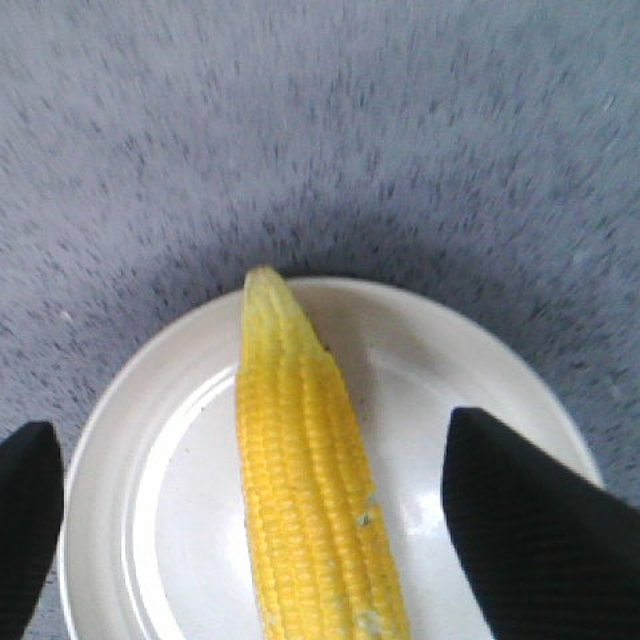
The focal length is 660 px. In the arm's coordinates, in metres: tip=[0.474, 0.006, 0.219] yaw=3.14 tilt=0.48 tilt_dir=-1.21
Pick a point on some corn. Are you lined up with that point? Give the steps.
Corn: pixel (327, 583)
Going straight down, the gripper lands at: (294, 407)
Error right in the image ≈ 0.010 m
Error up in the image ≈ -0.054 m
Image right, in the arm's axes = (cos(yaw), sin(yaw)) = (cos(3.14), sin(3.14)) = (-1.000, 0.002)
Image up, in the arm's axes = (-sin(yaw), cos(yaw)) = (-0.002, -1.000)
Move = error right · image right + error up · image up = 0.010 · (-1.000, 0.002) + (-0.054) · (-0.002, -1.000) = (-0.010, 0.054) m
Target = tip + move = (0.474, 0.006) + (-0.010, 0.054) = (0.464, 0.060) m
Length of the move = √((-0.010)² + 0.054²) = 0.055 m
Lined up (within 0.02 m)? 0.055 ≥ 0.02, so no
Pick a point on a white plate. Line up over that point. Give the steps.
White plate: pixel (152, 546)
Going straight down, the gripper lands at: (294, 407)
Error right in the image ≈ -0.059 m
Error up in the image ≈ -0.059 m
Image right, in the arm's axes = (cos(yaw), sin(yaw)) = (cos(3.14), sin(3.14)) = (-1.000, 0.002)
Image up, in the arm's axes = (-sin(yaw), cos(yaw)) = (-0.002, -1.000)
Move = error right · image right + error up · image up = -0.059 · (-1.000, 0.002) + (-0.059) · (-0.002, -1.000) = (0.059, 0.059) m
Target = tip + move = (0.474, 0.006) + (0.059, 0.059) = (0.533, 0.065) m
Length of the move = √(0.059² + 0.059²) = 0.083 m
Already lined up (within 0.02 m)? 0.083 ≥ 0.02, so no
